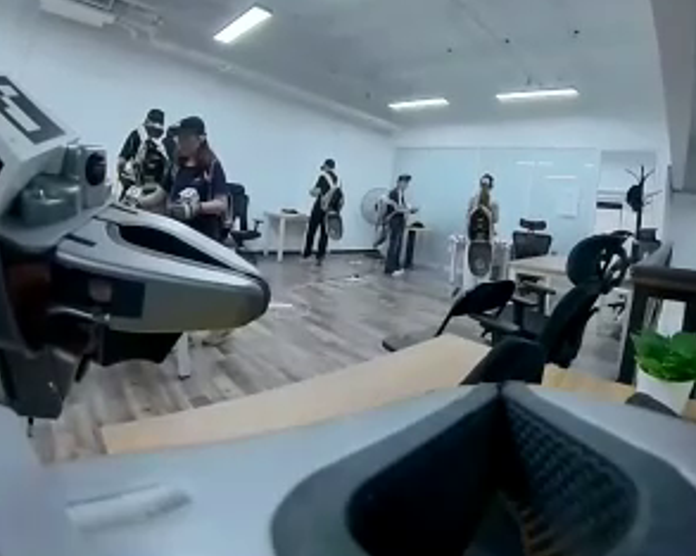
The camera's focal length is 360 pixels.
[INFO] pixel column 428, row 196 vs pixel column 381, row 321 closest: Pixel column 381, row 321
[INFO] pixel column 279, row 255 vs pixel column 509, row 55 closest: Pixel column 509, row 55
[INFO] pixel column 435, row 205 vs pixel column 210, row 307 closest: Pixel column 210, row 307
